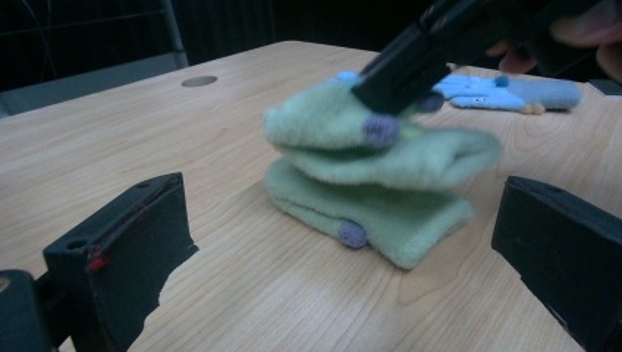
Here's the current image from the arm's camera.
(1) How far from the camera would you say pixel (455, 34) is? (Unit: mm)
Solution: 114
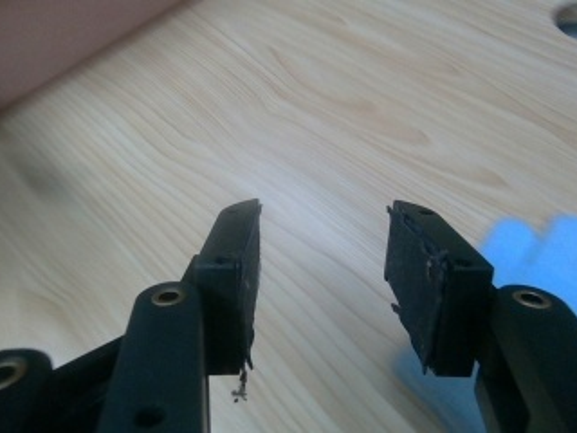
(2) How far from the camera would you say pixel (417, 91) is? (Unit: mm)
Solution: 259
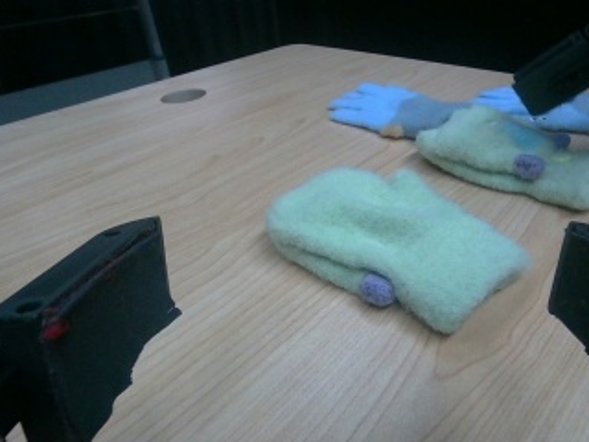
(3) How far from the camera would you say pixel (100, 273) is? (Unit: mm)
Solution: 73
